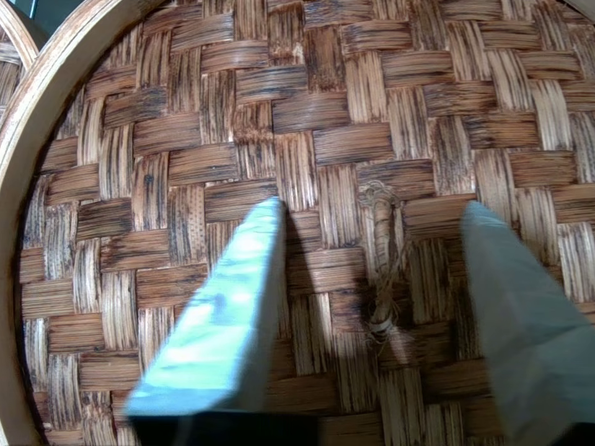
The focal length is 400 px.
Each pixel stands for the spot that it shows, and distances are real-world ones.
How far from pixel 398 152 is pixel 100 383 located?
139mm

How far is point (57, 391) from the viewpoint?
0.160 metres

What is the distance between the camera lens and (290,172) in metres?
0.146

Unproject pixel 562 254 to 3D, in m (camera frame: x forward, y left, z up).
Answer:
(0.133, -0.094, -0.011)

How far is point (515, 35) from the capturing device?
0.140m

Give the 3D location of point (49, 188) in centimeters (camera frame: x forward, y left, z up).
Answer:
(16.6, 9.6, 1.3)

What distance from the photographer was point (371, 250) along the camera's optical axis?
13.8 cm

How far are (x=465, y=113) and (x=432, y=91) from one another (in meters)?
0.014

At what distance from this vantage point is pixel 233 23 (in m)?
0.157

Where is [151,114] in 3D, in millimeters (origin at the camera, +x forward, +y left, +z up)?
(159, 55, 42)

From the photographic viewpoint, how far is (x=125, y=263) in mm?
156

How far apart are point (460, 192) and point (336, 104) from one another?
0.055 meters

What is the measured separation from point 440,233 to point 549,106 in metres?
0.062

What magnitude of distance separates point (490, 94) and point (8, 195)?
0.601 ft

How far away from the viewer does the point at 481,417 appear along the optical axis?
12.8 centimetres

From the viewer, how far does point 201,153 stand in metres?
0.154

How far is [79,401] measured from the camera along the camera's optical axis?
158mm
